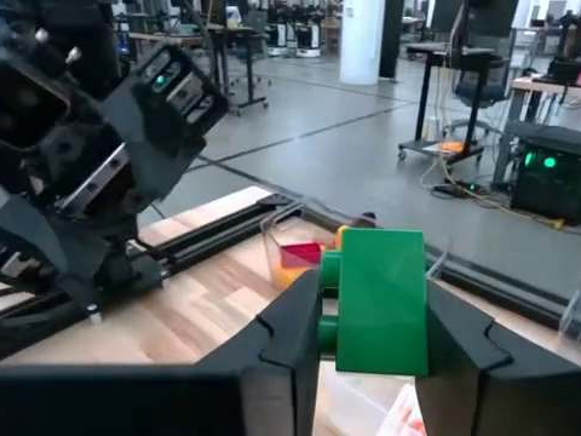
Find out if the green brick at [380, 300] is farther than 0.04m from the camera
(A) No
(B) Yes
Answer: B
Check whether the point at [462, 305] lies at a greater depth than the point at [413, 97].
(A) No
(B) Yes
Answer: A
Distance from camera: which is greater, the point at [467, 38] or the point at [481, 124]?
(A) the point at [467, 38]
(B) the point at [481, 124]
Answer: B
